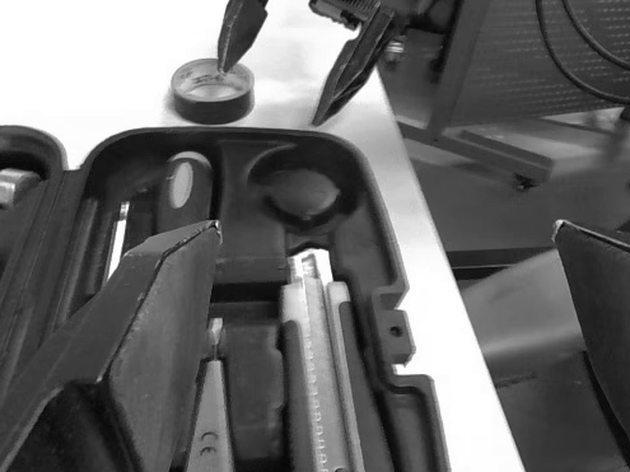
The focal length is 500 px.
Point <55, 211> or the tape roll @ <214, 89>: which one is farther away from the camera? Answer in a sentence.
Between point <55, 211> and the tape roll @ <214, 89>, the one lying at greater depth is the tape roll @ <214, 89>.

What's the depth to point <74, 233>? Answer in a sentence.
The distance between the lens and point <74, 233> is 220 millimetres.

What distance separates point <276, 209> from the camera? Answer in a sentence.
From the lens, point <276, 209> is about 246 millimetres away.

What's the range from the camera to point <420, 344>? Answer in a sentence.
Along the camera's viewing axis, point <420, 344> is 221 millimetres out.

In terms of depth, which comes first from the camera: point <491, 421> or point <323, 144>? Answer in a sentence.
Depth-wise, of point <491, 421> and point <323, 144>, the nearer is point <491, 421>.

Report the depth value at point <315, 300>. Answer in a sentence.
Point <315, 300> lies at roughly 215 millimetres from the camera.

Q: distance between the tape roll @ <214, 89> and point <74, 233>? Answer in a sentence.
Taking depth into account, the tape roll @ <214, 89> and point <74, 233> are 135 millimetres apart.

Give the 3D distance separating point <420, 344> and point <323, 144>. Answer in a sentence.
A straight line from point <420, 344> to point <323, 144> would be 114 millimetres long.

